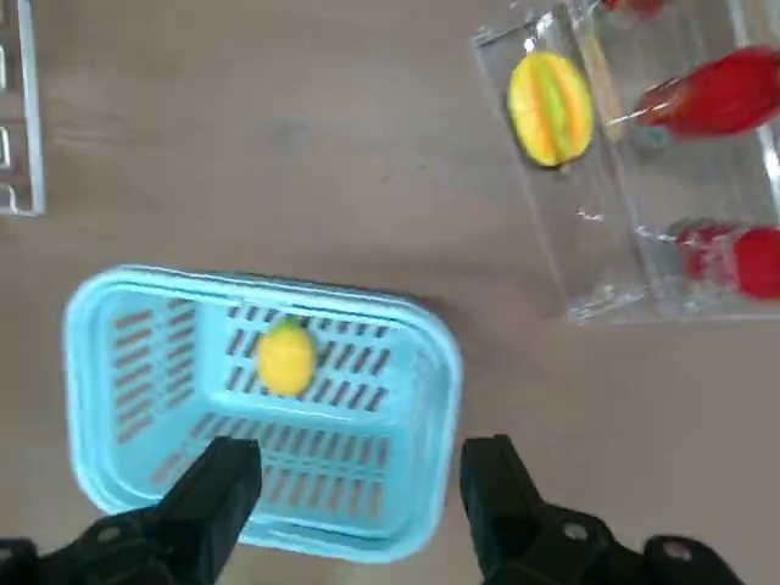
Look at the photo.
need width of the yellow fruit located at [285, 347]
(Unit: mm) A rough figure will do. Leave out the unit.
60

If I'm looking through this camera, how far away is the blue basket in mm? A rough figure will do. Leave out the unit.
484

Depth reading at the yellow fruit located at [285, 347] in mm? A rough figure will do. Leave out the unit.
506

